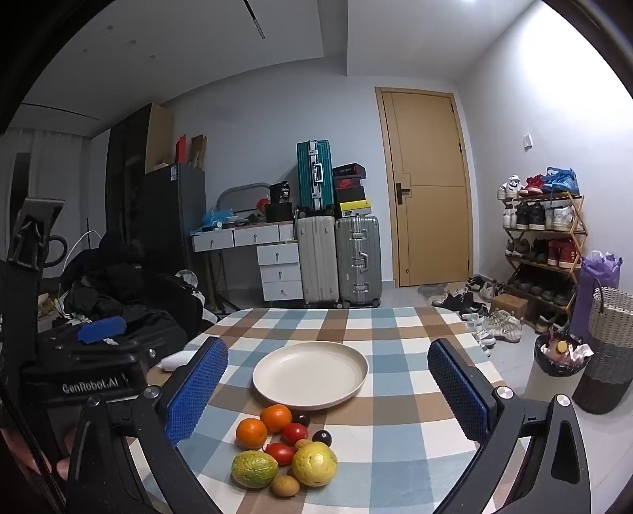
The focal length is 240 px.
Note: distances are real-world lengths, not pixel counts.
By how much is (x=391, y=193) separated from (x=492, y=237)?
3.799 ft

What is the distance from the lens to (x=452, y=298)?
1.685 metres

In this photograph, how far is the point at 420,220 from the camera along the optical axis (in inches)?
92.99

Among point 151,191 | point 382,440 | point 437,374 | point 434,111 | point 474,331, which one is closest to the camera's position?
point 437,374

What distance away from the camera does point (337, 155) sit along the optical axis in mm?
2254

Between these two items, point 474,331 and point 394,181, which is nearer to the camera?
point 474,331

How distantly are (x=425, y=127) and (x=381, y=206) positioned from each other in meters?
1.060

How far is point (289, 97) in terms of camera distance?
211.6cm

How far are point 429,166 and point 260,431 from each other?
8.674 feet

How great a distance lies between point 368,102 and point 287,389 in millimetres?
2712

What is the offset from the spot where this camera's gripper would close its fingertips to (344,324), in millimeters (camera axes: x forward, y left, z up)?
(510, -41, -97)

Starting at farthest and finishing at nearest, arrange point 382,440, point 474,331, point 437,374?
point 474,331 → point 382,440 → point 437,374

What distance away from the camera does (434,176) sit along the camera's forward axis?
7.367ft

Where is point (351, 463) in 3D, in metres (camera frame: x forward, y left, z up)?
(0.220, -0.027, -0.221)

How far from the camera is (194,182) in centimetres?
210.1

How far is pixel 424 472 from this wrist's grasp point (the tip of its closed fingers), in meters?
0.222

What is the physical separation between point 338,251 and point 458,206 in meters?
1.476

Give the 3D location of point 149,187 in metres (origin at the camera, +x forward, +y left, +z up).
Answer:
(1.846, 1.801, 0.875)

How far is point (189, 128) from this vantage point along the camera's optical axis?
2.208 m

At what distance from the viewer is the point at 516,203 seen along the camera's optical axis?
131.9 centimetres

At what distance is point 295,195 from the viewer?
6.976 ft

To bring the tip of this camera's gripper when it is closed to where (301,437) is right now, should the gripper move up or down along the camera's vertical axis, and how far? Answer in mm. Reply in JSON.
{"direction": "down", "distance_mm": 163}

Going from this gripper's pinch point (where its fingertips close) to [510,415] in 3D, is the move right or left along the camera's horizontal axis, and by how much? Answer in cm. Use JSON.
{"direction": "right", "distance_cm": 5.7}

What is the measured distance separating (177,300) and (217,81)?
9.460ft

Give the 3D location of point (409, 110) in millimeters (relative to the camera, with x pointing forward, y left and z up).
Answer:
(2095, -876, 1770)

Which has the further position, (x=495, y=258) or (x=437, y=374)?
(x=495, y=258)

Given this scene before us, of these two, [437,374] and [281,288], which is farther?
[281,288]
